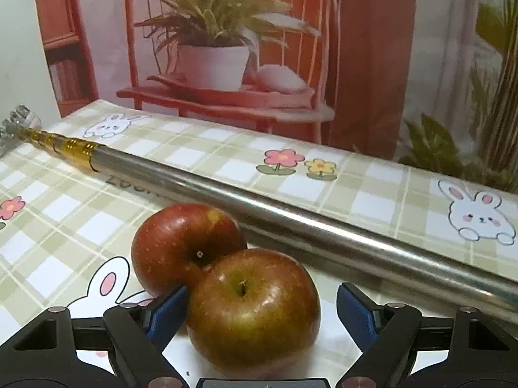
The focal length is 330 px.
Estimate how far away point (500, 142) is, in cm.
41.6
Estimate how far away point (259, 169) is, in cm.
31.6
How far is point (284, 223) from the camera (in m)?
0.221
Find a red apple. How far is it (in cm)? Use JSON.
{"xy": [255, 308], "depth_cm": 13.3}
